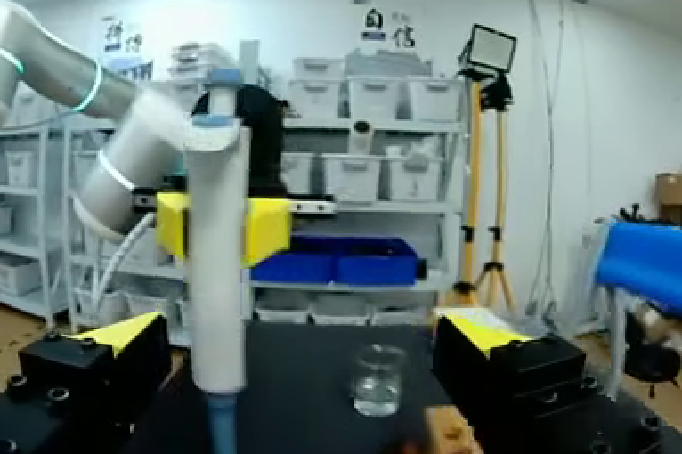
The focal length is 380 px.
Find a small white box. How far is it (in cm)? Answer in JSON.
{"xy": [351, 175], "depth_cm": 179.8}
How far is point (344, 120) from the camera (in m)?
1.839
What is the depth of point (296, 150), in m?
2.341
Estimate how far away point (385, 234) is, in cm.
240.5
